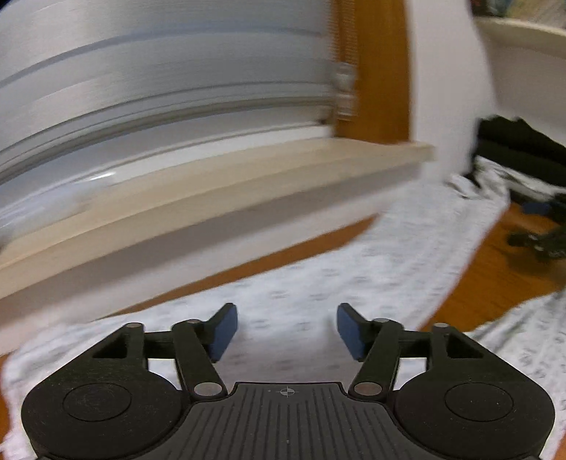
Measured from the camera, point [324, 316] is 21.0 centimetres away.
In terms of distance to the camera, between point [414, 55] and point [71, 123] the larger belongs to point [414, 55].
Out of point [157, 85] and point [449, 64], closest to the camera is point [157, 85].
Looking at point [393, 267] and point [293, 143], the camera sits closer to point [393, 267].
